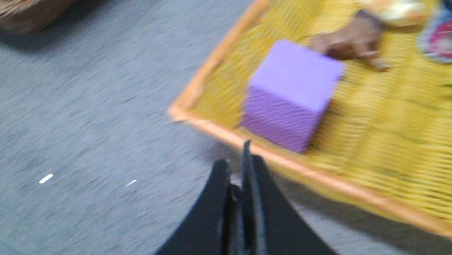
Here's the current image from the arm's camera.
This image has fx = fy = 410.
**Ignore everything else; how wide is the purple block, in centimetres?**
6.1 centimetres

